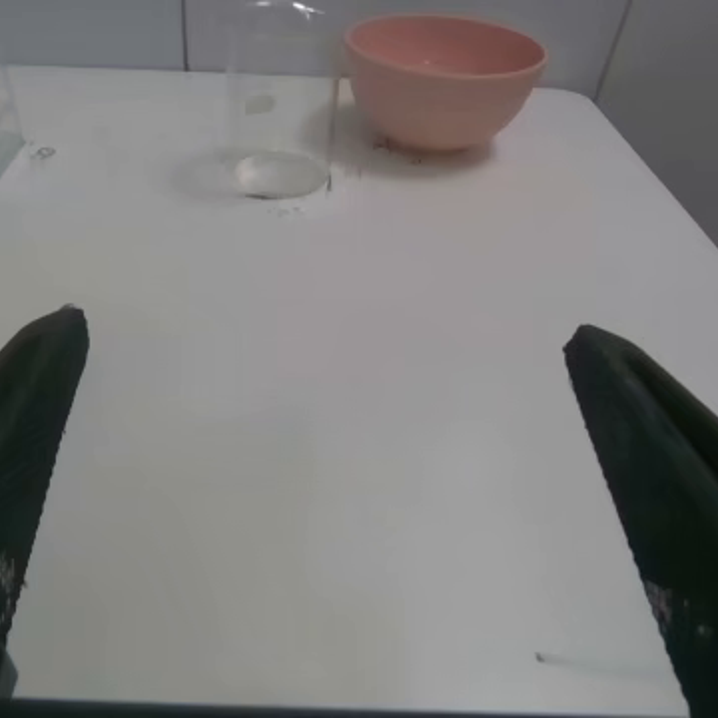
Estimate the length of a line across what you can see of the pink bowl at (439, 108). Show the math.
Actual span ≈ 12.7 cm
Edges: (352, 82), (535, 82)
Span in the image = 535 - 352 = 183 px
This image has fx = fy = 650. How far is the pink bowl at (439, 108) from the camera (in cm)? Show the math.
Distance from the camera = focal length · actual span / span in the image = 650 · 12.7 / 183 = 45.1 cm
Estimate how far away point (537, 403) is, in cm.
30.8
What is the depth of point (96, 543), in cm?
24.7
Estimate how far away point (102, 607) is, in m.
0.228
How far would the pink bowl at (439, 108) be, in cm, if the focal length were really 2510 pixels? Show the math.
Distance from the camera = focal length · actual span / span in the image = 2510 · 12.7 / 183 = 174.2 cm
